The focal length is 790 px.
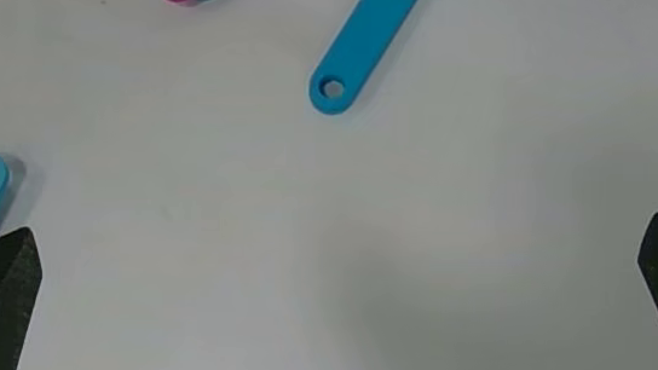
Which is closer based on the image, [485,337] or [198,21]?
[485,337]

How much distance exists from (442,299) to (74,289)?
14.0cm

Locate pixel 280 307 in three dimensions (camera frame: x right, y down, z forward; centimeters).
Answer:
(-1.9, 4.6, 28.8)

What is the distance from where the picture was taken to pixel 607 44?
0.307 m

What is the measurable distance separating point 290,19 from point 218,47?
3.1 cm

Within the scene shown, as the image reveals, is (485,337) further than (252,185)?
No

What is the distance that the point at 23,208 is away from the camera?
0.310 m

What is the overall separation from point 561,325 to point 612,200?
0.049m

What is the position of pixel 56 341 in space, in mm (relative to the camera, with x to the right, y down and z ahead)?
(-106, 60, 293)

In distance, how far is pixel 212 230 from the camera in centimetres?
30.0

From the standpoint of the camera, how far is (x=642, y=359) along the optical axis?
0.886 feet

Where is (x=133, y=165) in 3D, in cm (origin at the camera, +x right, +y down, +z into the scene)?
(-7.8, -0.7, 31.1)

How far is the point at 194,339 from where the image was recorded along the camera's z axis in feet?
0.943

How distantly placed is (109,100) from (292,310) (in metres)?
0.115

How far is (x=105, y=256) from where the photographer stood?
301mm

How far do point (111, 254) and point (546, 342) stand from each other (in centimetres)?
16.5

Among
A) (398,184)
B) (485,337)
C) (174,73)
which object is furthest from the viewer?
(174,73)

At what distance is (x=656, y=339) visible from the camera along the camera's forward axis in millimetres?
272

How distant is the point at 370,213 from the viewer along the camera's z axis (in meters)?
0.296

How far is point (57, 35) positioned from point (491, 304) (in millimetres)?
208

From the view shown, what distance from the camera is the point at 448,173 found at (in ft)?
0.976

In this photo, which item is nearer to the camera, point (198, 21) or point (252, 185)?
point (252, 185)

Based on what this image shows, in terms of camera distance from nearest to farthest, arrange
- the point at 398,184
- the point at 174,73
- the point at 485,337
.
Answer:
the point at 485,337, the point at 398,184, the point at 174,73
